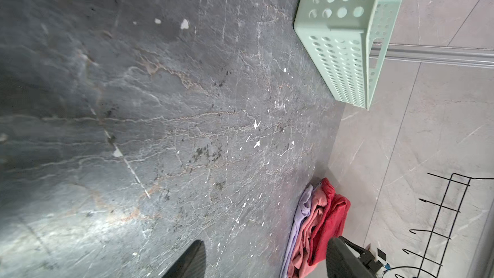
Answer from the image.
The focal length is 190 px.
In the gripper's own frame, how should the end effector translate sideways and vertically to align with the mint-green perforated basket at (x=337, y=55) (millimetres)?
92 right, then 73 up

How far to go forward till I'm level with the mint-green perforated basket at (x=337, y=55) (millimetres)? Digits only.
199

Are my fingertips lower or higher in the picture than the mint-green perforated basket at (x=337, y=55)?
lower

